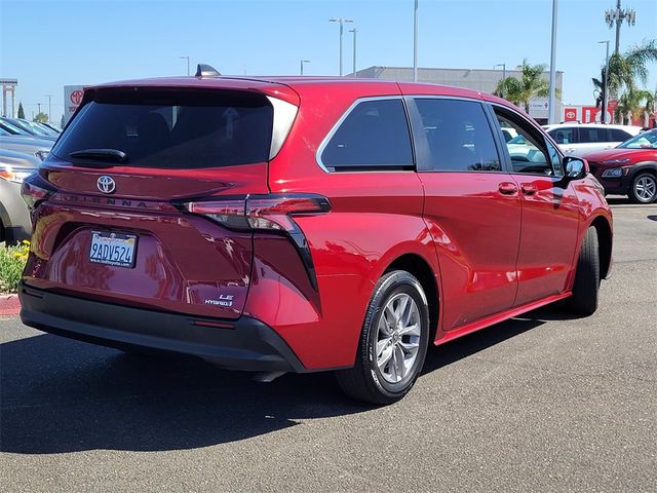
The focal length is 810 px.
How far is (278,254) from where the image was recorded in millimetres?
3898

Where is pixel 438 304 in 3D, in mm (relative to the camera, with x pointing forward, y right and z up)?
(4934, 672, -353)

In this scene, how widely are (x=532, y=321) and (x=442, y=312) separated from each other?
2.16m

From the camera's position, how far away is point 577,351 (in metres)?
5.91

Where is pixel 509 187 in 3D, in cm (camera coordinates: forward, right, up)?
(562, 126, 41)

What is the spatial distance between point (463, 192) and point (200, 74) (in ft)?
5.82

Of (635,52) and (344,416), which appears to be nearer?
(344,416)

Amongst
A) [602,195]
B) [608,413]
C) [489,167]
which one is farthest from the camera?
[602,195]

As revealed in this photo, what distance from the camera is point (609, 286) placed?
8398 millimetres

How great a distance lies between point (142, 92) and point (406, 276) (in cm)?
178

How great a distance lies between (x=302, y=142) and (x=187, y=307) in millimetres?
1012

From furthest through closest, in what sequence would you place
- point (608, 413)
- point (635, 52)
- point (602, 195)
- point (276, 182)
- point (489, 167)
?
1. point (635, 52)
2. point (602, 195)
3. point (489, 167)
4. point (608, 413)
5. point (276, 182)

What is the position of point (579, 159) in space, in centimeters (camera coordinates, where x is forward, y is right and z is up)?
(645, 200, 69)

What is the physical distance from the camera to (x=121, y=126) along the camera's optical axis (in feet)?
14.5

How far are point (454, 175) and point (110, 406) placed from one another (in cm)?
250

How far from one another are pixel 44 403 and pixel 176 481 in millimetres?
1367

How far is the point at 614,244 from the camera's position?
11320 mm

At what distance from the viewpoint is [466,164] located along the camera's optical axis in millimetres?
5309

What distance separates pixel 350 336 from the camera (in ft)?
13.9

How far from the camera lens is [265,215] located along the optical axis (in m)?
3.86

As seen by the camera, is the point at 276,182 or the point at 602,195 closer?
the point at 276,182

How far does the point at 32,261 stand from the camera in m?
4.63
